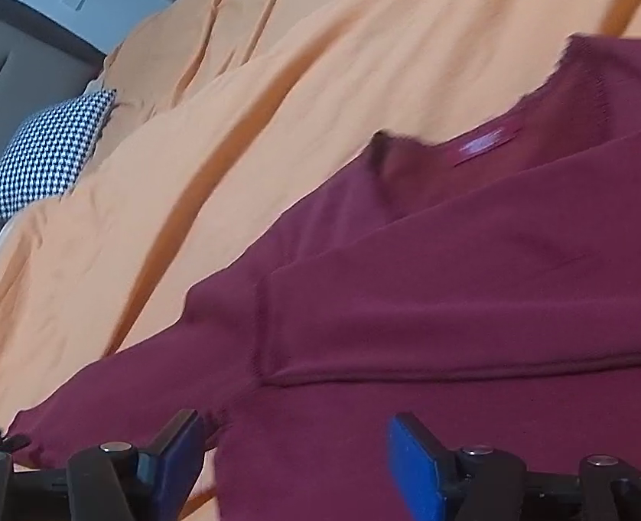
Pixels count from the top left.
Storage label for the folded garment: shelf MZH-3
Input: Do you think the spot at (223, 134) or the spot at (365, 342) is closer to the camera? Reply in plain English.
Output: That's the spot at (365, 342).
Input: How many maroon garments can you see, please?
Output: One
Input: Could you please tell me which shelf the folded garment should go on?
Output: Shelf MZH-3
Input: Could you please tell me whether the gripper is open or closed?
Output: The gripper is open.
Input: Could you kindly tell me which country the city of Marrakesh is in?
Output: Morocco
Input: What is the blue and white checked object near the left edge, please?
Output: A cushion or pillow
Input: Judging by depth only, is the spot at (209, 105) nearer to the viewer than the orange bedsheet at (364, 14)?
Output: no
